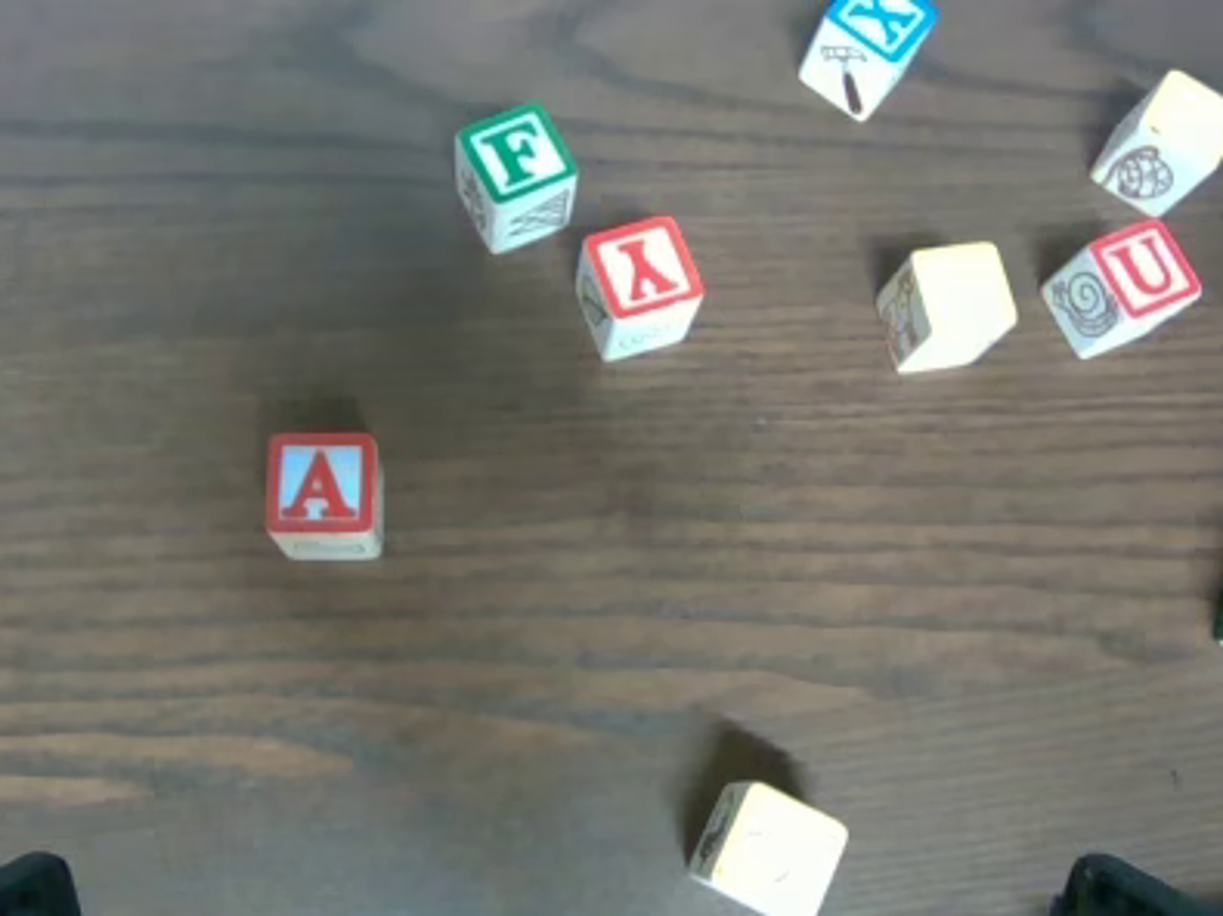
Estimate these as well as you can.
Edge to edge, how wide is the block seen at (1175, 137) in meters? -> 0.033 m
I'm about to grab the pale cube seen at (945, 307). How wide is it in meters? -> 0.040 m
